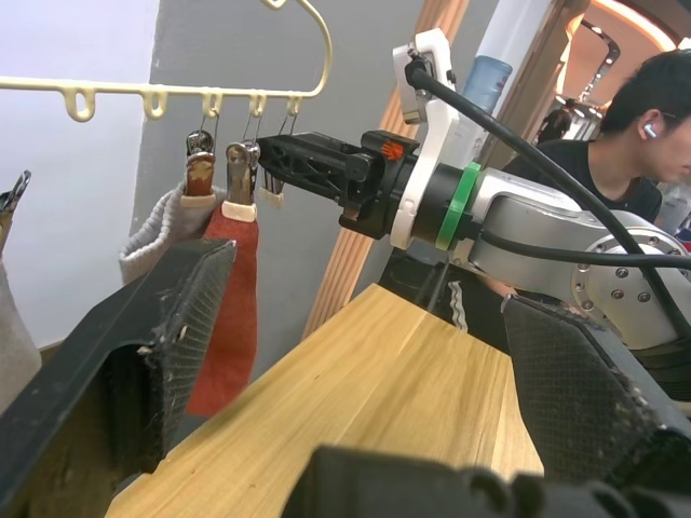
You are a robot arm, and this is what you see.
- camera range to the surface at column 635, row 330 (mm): 207
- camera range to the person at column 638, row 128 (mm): 817
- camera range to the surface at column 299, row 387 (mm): 447
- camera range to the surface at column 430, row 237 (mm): 232
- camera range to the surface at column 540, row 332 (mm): 88
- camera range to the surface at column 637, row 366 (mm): 70
